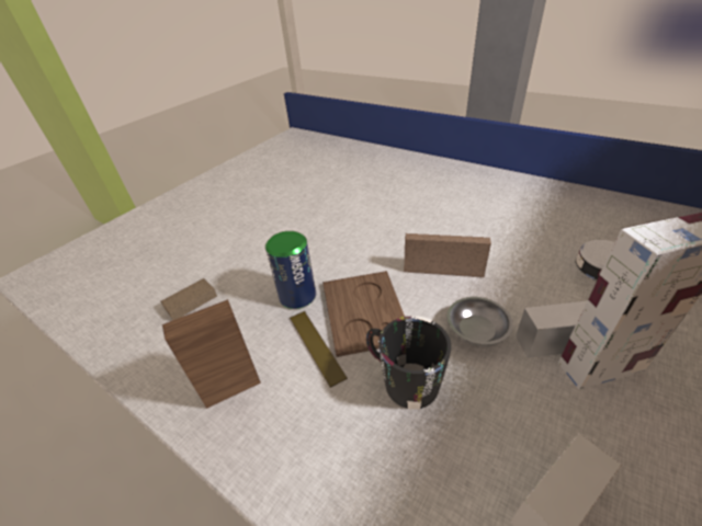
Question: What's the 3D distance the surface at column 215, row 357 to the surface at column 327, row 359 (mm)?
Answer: Around 160 millimeters.

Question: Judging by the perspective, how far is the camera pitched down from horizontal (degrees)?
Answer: Around 40°.

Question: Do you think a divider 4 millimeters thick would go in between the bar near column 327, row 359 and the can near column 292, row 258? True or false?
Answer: True.

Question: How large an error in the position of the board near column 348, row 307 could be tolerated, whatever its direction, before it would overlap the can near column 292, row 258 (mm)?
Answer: Around 14 millimeters.

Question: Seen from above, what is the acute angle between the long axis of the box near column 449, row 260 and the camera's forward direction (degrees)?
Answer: Around 76°.

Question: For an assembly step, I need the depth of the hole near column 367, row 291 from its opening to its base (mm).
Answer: Around 5 millimeters.

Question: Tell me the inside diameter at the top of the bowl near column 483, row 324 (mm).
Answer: Around 84 millimeters.

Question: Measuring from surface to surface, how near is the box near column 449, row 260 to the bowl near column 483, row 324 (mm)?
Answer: Around 76 millimeters.

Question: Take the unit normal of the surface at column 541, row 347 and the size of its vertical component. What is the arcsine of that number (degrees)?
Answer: Around 0°.

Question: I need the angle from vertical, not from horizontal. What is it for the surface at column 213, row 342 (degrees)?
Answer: Around 0°.

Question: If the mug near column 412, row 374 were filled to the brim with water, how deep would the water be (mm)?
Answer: Around 89 millimeters.

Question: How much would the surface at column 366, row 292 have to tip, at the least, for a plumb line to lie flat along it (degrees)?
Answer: Around 90°.

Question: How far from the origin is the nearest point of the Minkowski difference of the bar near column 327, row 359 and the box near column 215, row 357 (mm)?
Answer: Around 80 millimeters.

